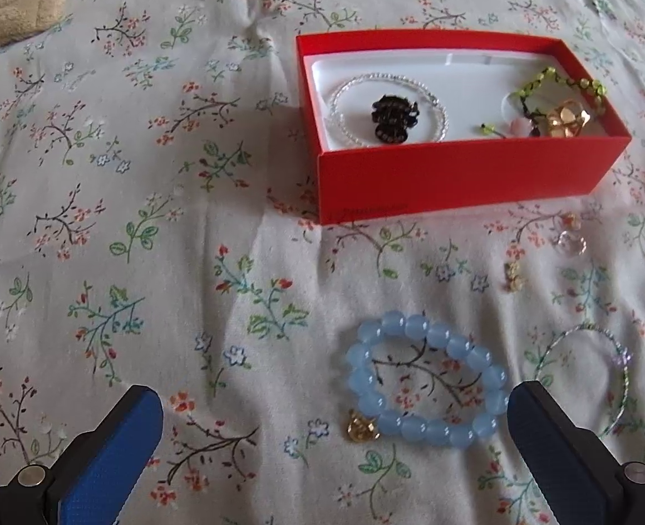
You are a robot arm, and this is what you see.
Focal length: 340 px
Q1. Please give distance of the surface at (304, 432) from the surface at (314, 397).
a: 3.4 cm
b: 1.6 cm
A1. b: 1.6 cm

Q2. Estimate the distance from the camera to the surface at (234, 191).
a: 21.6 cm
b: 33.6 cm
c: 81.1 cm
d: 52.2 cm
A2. a: 21.6 cm

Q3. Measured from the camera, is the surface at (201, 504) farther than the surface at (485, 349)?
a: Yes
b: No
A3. b: No

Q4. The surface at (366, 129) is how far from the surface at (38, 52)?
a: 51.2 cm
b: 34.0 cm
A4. b: 34.0 cm

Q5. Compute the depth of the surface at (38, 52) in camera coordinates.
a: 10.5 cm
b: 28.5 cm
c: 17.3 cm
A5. b: 28.5 cm

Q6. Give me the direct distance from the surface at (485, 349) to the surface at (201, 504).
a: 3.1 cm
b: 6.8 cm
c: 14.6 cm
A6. c: 14.6 cm

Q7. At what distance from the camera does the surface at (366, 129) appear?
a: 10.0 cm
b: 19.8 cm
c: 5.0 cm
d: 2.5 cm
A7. b: 19.8 cm

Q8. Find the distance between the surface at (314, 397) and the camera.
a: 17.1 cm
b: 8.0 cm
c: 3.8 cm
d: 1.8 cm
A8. a: 17.1 cm

